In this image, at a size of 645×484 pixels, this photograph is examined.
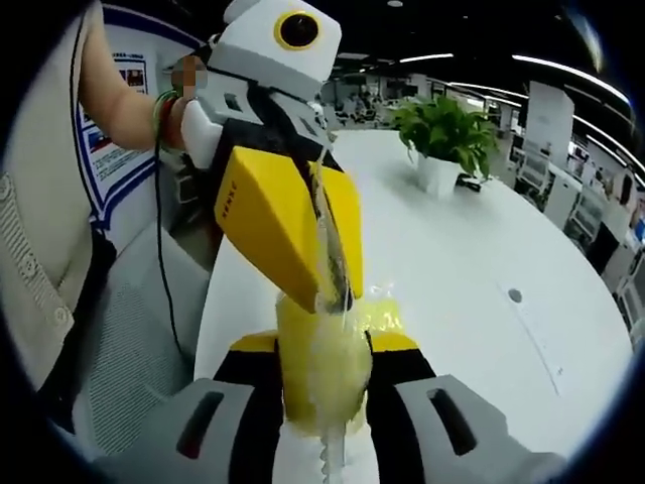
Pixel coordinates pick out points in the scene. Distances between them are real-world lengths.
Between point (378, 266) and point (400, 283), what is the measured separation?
5.8 cm

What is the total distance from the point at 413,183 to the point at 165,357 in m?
0.847

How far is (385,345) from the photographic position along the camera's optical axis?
0.257 ft

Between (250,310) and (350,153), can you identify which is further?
(350,153)

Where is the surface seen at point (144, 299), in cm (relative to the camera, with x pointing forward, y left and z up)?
(22.7, 27.0, -9.3)

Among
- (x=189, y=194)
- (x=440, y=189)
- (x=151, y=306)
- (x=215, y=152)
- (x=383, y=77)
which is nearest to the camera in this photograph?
(x=215, y=152)

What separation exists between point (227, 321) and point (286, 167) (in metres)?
0.334

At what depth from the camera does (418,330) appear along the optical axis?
11.22 inches

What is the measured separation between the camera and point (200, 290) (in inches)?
14.10

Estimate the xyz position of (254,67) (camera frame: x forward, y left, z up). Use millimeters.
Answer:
(88, 40, 99)

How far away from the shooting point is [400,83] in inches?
167.76

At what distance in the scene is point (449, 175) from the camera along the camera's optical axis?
56.8 cm

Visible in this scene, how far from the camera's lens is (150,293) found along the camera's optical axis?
24.3 cm

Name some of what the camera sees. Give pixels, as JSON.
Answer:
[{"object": "bagged block", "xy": [320, 373]}]

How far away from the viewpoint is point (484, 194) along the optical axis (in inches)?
25.75

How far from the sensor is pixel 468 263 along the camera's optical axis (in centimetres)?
38.3

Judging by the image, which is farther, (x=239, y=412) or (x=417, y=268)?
(x=417, y=268)

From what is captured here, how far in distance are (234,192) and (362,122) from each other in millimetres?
5790
